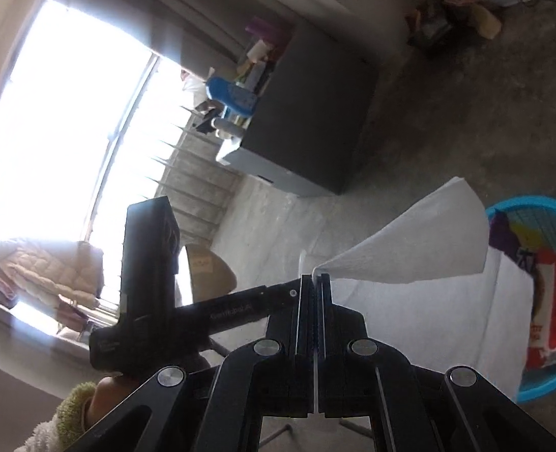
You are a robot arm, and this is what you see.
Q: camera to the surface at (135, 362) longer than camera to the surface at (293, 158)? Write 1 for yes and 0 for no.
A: 0
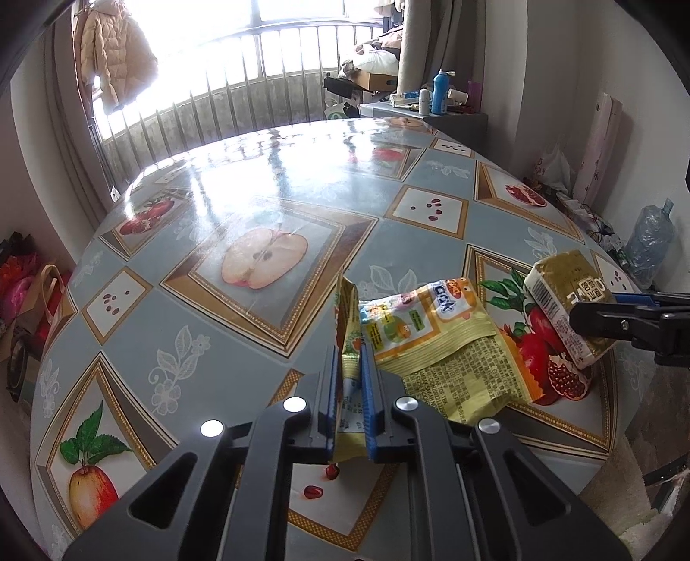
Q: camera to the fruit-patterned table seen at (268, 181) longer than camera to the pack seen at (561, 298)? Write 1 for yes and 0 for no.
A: 1
